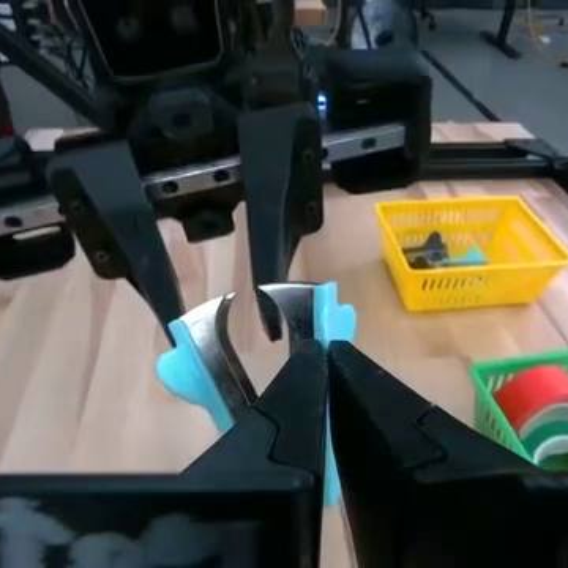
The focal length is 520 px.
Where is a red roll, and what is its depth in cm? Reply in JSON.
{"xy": [540, 399], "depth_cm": 32.1}
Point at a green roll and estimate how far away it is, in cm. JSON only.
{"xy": [562, 439], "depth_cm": 31.7}
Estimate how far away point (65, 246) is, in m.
0.214
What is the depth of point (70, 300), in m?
0.468
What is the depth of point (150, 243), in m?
0.158
